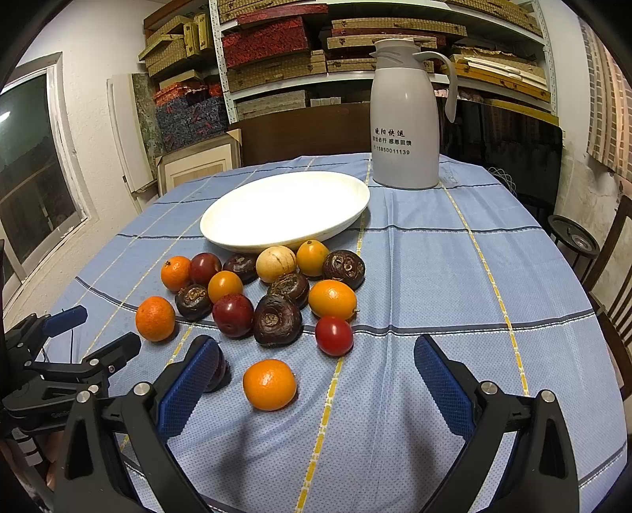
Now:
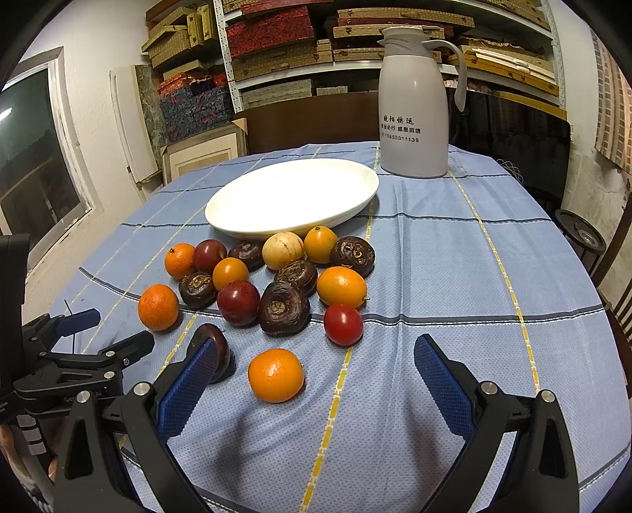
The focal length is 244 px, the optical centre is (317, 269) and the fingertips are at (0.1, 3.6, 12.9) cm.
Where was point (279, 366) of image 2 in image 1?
[273, 376]
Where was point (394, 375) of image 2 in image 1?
[384, 384]
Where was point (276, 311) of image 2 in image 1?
[269, 323]
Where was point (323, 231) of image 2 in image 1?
[315, 244]
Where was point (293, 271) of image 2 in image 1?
[286, 284]
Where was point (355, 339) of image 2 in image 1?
[346, 349]
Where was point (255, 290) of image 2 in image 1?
[249, 303]
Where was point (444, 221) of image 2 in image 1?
[434, 233]
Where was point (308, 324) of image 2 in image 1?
[300, 336]
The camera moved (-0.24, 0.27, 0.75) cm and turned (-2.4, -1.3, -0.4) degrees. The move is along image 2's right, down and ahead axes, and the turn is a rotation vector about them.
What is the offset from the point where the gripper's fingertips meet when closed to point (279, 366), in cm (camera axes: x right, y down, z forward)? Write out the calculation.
In image 1: (273, 376)
Lens distortion: small
Without the rotation = (273, 376) rotated by (2.4, 1.3, 0.4) degrees = (279, 363)
Parallax in y = 363 - 366 = -3 px, too small to triangulate
Depth ≈ 13.9 cm
Right of the camera ≈ -2.3 cm
Down from the camera ≈ 5.9 cm
From the fingertips = (right, down, depth) - fingertips = (-2.3, 5.9, 13.9) - (0.1, 3.6, 12.9) = (-2.4, 2.3, 1.0) cm
If I closed now, would that point be between the fingertips? no
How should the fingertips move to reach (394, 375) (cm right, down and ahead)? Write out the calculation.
In image 1: (384, 384)
Lens distortion: too large to triangulate
Depth ≈ 15.0 cm
Right of the camera ≈ 5.3 cm
Down from the camera ≈ 7.3 cm
From the fingertips = (right, down, depth) - fingertips = (5.3, 7.3, 15.0) - (0.1, 3.6, 12.9) = (5.2, 3.7, 2.1) cm
If I closed now, would that point be between the fingertips? no
